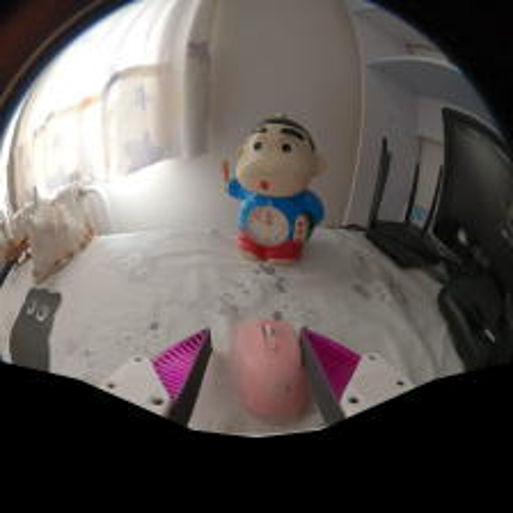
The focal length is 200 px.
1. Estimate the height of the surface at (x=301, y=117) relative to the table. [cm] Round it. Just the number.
26
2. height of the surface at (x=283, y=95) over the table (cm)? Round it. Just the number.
32
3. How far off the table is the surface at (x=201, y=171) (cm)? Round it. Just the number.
7
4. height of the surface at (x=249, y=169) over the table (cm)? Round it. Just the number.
15
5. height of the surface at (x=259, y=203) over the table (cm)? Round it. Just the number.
10
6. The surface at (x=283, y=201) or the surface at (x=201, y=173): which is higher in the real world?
surface at (x=283, y=201)
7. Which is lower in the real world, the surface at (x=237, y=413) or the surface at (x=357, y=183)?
surface at (x=237, y=413)
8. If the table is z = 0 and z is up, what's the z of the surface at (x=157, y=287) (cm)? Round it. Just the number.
0
